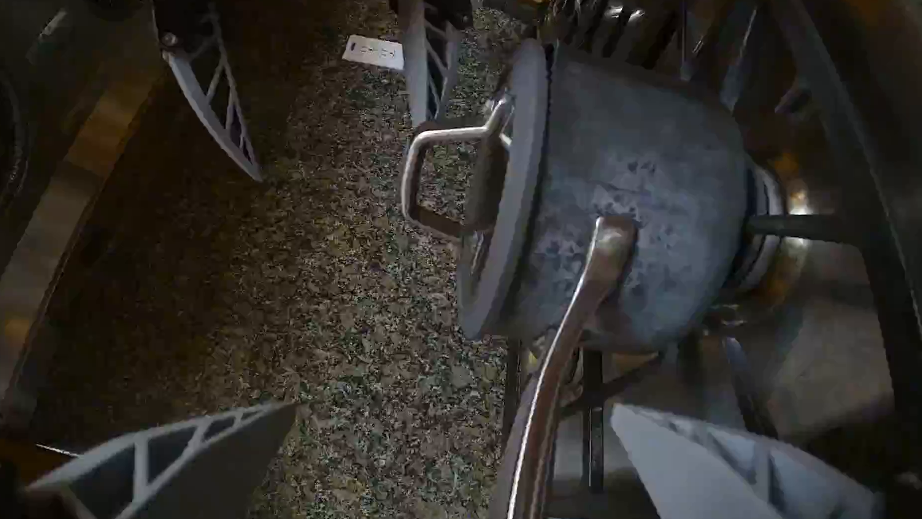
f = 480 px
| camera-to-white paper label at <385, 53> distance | 86.8 centimeters. |
